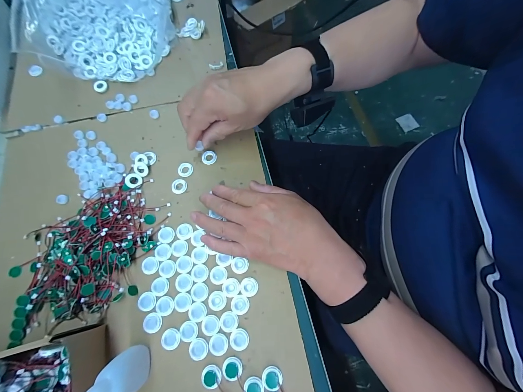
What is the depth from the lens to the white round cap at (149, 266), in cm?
30.1
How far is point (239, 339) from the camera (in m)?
0.267
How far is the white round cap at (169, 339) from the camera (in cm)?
27.2
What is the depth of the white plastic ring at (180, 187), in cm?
33.8
